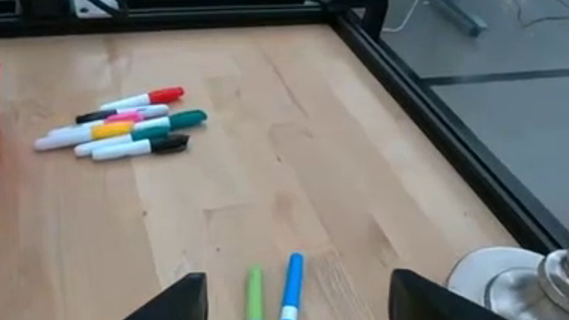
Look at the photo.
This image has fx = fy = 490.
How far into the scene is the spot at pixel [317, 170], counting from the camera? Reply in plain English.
That's 17.2 in.

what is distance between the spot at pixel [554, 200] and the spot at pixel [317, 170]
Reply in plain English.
Somewhere around 65.4 in.

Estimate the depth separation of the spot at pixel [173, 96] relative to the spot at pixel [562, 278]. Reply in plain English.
Looks like 8.0 in.

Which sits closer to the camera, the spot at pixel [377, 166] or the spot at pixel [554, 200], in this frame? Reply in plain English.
The spot at pixel [377, 166] is nearer.

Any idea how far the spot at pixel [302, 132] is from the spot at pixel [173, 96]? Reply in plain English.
Best guess: 5.2 in.

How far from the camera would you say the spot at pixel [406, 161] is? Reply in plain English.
Depth: 18.4 in.

